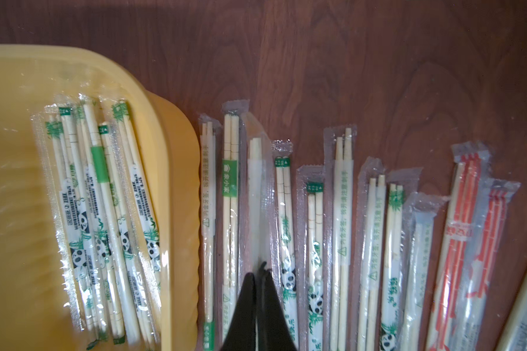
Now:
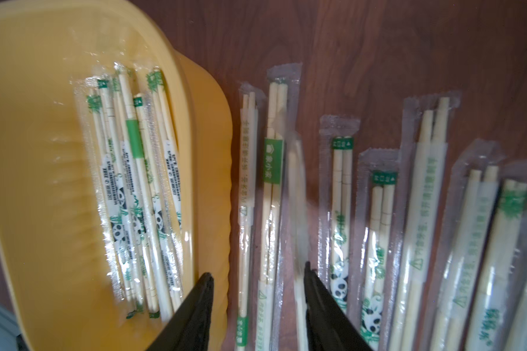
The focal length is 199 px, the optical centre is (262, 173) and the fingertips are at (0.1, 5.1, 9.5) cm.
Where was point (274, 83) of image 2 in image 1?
[227, 115]
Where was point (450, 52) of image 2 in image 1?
[348, 97]
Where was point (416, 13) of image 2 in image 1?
[325, 69]
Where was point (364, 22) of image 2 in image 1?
[292, 72]
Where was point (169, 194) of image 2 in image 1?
[136, 214]
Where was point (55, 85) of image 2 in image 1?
[12, 112]
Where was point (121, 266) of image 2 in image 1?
[82, 293]
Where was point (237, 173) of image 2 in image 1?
[201, 191]
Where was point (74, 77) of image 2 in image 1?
[31, 105]
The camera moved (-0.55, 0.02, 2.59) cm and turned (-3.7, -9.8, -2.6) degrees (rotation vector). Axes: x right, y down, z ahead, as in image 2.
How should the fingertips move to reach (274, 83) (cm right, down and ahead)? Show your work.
Match in image 1: (227, 115)
Lens distortion: small, but non-square pixels can throw off triangulation
Estimated depth ≈ 11.7 cm
Right of the camera ≈ 0.7 cm
Down from the camera ≈ -4.9 cm
From the fingertips = (right, down, depth) - fingertips = (0.7, -4.9, 11.7) - (0.1, 5.1, 9.5) = (0.6, -10.0, 2.2) cm
Would the fingertips close on that exact spot? no
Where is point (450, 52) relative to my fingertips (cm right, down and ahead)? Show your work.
Match in image 1: (348, 97)
Lens distortion: small
With the camera's turn undone = (348, 97) rotated by (3.7, 9.8, 2.6) degrees = (400, 79)
Shift in x = 400 - 450 = -50 px
Pixels from centre = 400 - 262 = 138 px
Depth = (focal length · move right - pixels from centre · move ahead) / shift = (199 · (-0.55) - 138 · 2.59) / (-50) = (-109.45 - 357.42) / (-50) = -466.87 / (-50) = 9.3 cm
Right of the camera ≈ 8.9 cm
Down from the camera ≈ -5.3 cm
From the fingertips = (right, down, depth) - fingertips = (8.9, -5.3, 9.3) - (0.1, 5.1, 9.5) = (8.8, -10.4, -0.2) cm
Would the fingertips close on that exact spot? no
